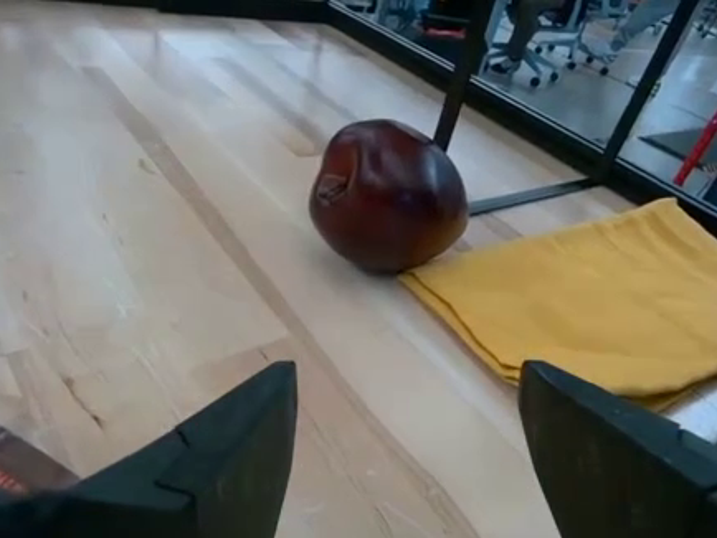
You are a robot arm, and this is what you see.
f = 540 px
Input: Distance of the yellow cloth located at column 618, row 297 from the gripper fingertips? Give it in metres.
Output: 0.214 meters
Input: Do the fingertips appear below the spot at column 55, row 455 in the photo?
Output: no
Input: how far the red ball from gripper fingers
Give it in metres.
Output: 0.136 meters
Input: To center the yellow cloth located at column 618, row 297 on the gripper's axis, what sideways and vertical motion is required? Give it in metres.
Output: 0.123 meters to the right / 0.046 meters down
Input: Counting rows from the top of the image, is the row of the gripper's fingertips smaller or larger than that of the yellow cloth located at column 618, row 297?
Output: larger
